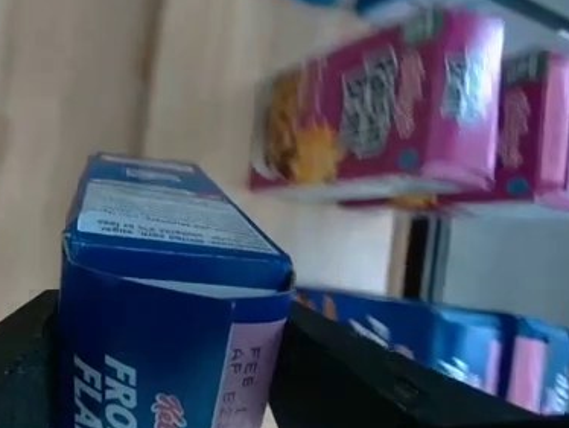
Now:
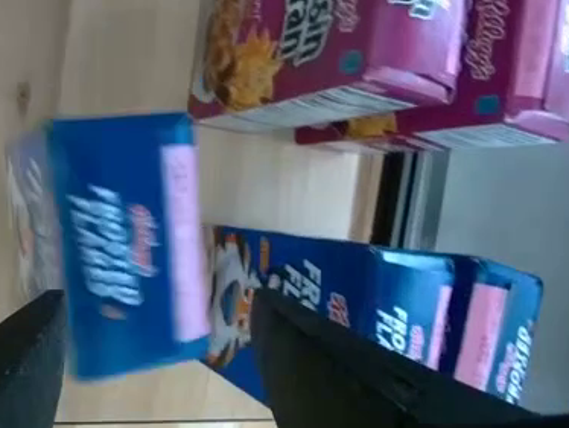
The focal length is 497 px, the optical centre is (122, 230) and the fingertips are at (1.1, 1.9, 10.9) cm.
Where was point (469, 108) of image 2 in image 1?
[502, 189]
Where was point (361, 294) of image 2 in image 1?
[425, 348]
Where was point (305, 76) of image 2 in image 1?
[366, 167]
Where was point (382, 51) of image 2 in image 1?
[436, 153]
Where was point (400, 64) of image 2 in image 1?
[451, 163]
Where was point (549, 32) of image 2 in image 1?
[566, 131]
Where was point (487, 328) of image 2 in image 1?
[531, 375]
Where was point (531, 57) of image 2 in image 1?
[553, 150]
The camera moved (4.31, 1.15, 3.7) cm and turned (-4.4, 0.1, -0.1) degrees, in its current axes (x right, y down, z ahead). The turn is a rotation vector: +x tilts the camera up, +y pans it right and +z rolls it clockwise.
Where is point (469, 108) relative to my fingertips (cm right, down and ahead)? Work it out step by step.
Same point in image 1: (502, 189)
Lens distortion: small
Corrected for the turn = (502, 189) rotated by (4.4, -0.1, 0.1) degrees = (504, 151)
Shift in y = 151 - 108 = 43 px
Pixels from centre = 151 - 230 = -79 px
Depth = (focal length * move down - pixels from centre * move ahead) / shift = (497 * 1.15 - (-79) * 3.7) / 43 = (571.55 - (-292.3)) / 43 = 863.85 / 43 = 20.1 cm
Right of the camera ~ 14.2 cm
Down from the camera ~ -5.0 cm
From the fingertips = (right, down, depth) - fingertips = (14.2, -5.0, 20.1) - (1.1, 1.9, 10.9) = (13.1, -6.9, 9.2) cm
Between the fingers? no
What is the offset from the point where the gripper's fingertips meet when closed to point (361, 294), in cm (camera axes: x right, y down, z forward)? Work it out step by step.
Same point in image 1: (425, 348)
Lens distortion: small
Corrected for the turn = (425, 348) rotated by (4.4, -0.1, 0.1) degrees = (419, 309)
Shift in x = 419 - 361 = 58 px
Pixels from centre = 419 - 122 = 297 px
Depth = (focal length * move right - pixels from centre * move ahead) / shift = (497 * 4.31 - 297 * 3.7) / 58 = (2142.07 - 1098.9) / 58 = 1043.17 / 58 = 18.0 cm
Right of the camera = (x - centre x) * depth / focal length = (361 - 122) * 18.0 / 497 = 8.7 cm
Down from the camera = (y - centre y) * depth / focal length = (294 - 230) * 18.0 / 497 = 2.3 cm
From the fingertips = (right, down, depth) - fingertips = (8.7, 2.3, 18.0) - (1.1, 1.9, 10.9) = (7.6, 0.4, 7.1) cm
Between the fingers? no
